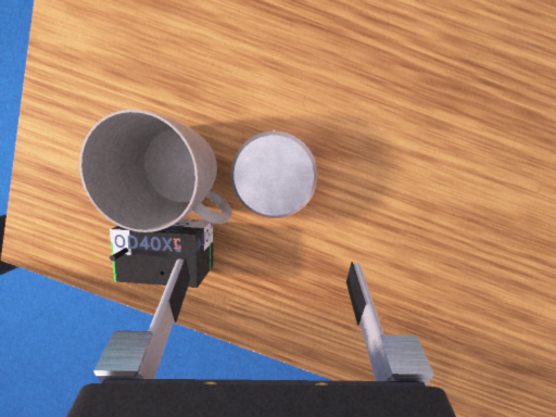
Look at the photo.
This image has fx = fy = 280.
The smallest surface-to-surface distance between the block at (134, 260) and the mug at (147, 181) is 1.2 centimeters.
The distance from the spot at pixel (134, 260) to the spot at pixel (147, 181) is 8.6 centimeters.
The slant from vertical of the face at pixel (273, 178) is 90°.
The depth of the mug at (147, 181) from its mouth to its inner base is 8.2 centimeters.
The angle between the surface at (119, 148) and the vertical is 6°.
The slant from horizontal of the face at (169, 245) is 0°.
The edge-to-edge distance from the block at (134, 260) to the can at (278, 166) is 4.8 centimeters.
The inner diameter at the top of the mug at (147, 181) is 9.5 centimeters.
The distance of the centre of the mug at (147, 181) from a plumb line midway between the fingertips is 12.2 centimeters.
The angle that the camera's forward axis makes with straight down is 13°.
